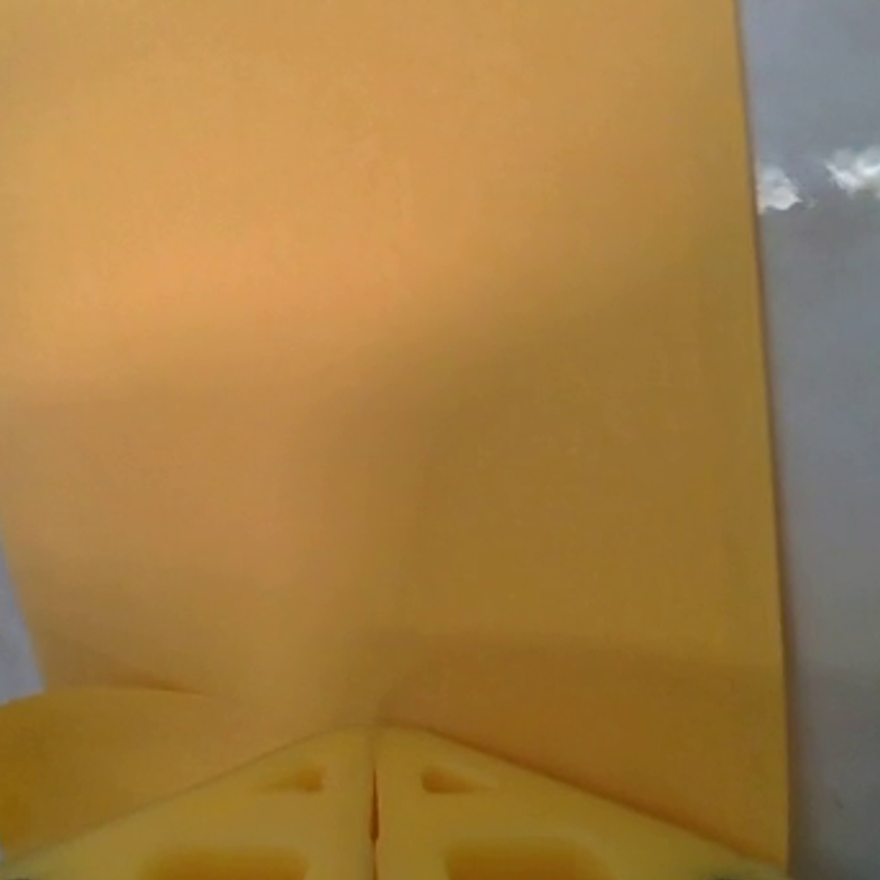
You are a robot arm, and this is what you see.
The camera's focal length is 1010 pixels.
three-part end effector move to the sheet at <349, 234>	Left: 0.3 centimetres; up: 4.9 centimetres; forward: 1.0 centimetres
